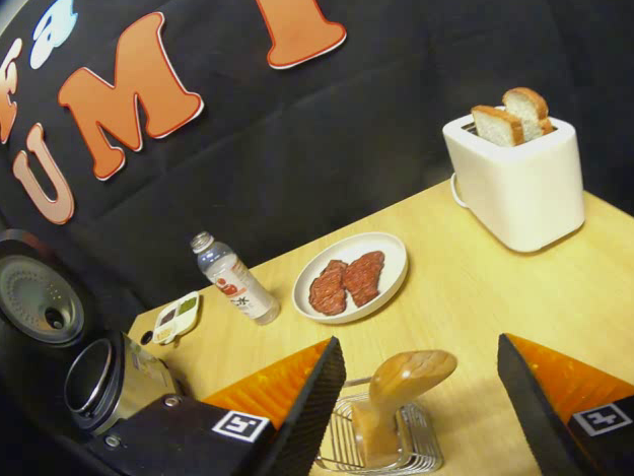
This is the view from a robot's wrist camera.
**Question:** Compared with the small bottle at (234, 278), is the little dish at (177, 317) farther from the camera? Yes or no?
**Answer:** yes

**Question:** What's the distance from my viewpoint to the spot at (416, 332)? Tell me briefly.
**Answer:** 356 millimetres from the camera.

**Question:** How far does the camera sit from the spot at (455, 394)? Tell me briefly.
**Answer:** Roughly 261 millimetres.

**Question:** dist the little dish at (177, 317) to the small bottle at (234, 278)? Tell me briefly.
**Answer:** Around 341 millimetres, point to point.

**Question:** Could you estimate how far the spot at (238, 67) is from the camera? Tell me briefly.
**Answer:** Roughly 532 millimetres.

**Question:** Check which of the white toaster at (518, 177) and the spot at (407, 332) is farther from the camera. Answer in a sentence.
**Answer:** The spot at (407, 332) sits farther back.

**Question:** So how far away from us is the spot at (328, 74) in this picture? Tell me briefly.
**Answer:** Maybe 541 millimetres.

**Question:** whats closer to the camera the spot at (452, 397) or the spot at (566, 40)
Answer in a sentence.
**Answer:** The closer one is the spot at (452, 397).

